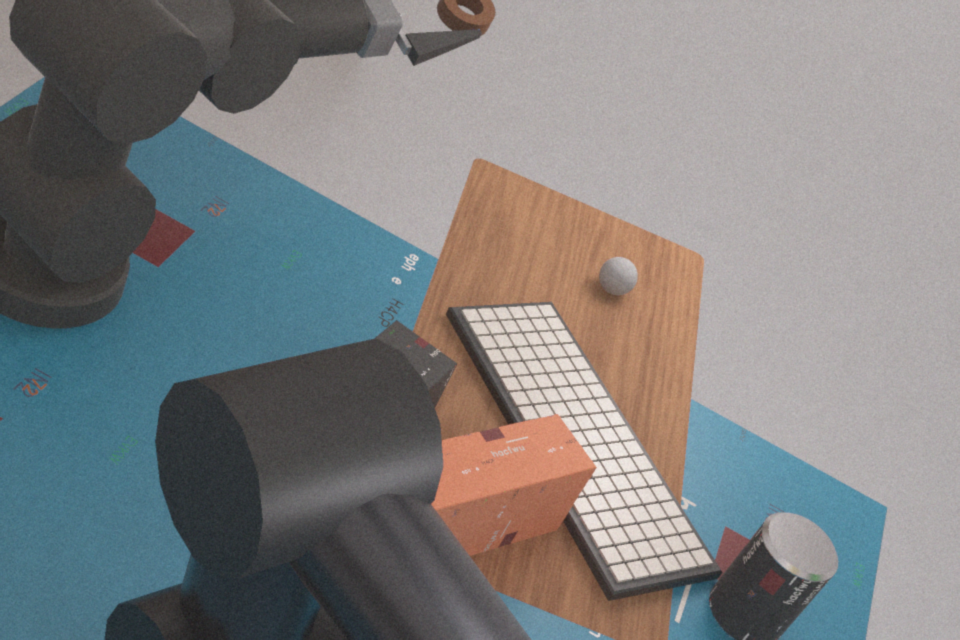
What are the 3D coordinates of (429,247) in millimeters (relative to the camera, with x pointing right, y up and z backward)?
(-93, 134, -2626)

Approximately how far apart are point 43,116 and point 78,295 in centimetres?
16.7

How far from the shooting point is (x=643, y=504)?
1345mm

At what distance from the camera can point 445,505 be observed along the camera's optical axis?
1143 mm

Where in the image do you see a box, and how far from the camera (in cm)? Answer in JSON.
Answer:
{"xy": [510, 482], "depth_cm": 118.9}

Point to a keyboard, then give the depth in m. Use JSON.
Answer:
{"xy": [626, 483], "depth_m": 1.354}

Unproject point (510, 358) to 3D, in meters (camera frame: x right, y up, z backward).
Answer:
(0.030, -0.038, -1.424)

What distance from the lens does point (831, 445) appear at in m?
2.643

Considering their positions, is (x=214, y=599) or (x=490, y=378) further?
(x=490, y=378)

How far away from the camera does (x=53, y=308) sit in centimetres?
122.9

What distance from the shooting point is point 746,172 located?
128.85 inches

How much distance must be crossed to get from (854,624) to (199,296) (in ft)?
2.282

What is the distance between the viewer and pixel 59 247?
1.178 metres

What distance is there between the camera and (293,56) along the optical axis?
1365 millimetres

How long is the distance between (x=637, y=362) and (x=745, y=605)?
34.5 centimetres

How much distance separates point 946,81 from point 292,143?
2.221m

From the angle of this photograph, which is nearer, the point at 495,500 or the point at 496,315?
the point at 495,500

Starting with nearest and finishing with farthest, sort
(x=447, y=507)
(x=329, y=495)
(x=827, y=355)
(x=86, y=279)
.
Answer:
(x=329, y=495), (x=447, y=507), (x=86, y=279), (x=827, y=355)

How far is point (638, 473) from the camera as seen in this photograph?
1.370 metres
